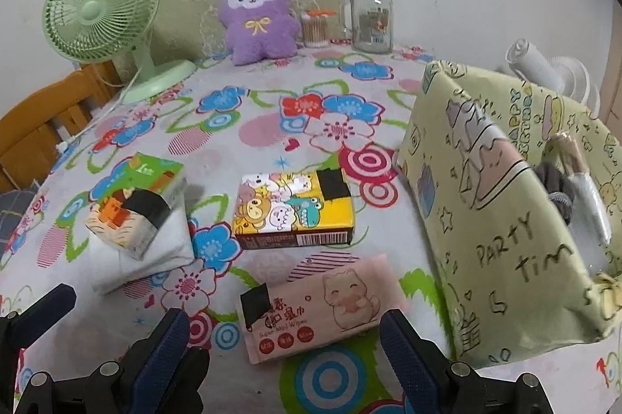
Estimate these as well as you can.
Considering only the yellow cartoon tissue pack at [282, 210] and the purple plush toy, is the yellow cartoon tissue pack in the background or the foreground? Return JSON.
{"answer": "the foreground"}

Considering only the purple plush toy and the yellow cartoon tissue pack, is the purple plush toy in the background or the foreground? Return JSON.
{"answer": "the background"}

